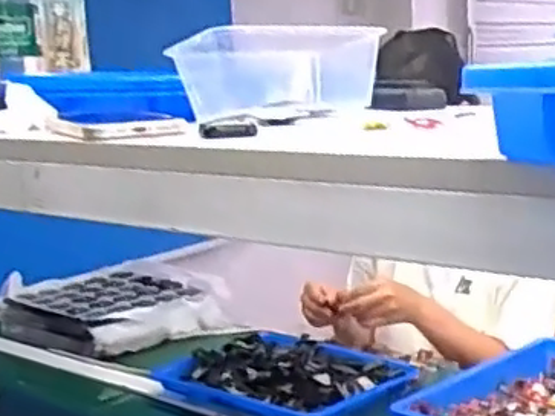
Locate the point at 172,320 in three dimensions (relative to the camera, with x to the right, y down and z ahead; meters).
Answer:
(-0.173, 0.187, 1.488)

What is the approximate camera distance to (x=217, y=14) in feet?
7.973

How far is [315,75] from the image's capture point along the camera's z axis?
0.762 metres

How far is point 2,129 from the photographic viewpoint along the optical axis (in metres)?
0.724

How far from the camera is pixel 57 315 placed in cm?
154.2

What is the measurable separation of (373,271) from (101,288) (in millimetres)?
500

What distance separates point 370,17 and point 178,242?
1062mm

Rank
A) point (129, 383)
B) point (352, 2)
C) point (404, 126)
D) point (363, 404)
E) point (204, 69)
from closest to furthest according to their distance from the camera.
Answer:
point (404, 126), point (204, 69), point (363, 404), point (129, 383), point (352, 2)

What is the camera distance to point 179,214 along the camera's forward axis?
0.643 metres

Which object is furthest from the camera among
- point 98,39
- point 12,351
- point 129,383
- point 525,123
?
point 98,39

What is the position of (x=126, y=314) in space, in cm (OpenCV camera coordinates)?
(-24.5, 17.5, 147.3)

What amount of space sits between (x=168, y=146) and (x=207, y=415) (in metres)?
0.611

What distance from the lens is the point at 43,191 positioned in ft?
2.258

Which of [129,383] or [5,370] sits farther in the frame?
[5,370]

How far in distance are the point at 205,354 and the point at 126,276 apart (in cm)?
41.9

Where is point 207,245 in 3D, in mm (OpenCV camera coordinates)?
(-205, 113, 2656)

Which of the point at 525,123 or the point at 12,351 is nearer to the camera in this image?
the point at 525,123

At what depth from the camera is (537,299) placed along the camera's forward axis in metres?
1.346

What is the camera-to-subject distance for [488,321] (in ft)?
4.433

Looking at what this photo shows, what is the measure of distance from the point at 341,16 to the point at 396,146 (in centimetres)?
229.7

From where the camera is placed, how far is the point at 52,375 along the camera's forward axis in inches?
62.85

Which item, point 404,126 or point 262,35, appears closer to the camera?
point 404,126

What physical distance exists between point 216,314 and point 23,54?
2.475 ft
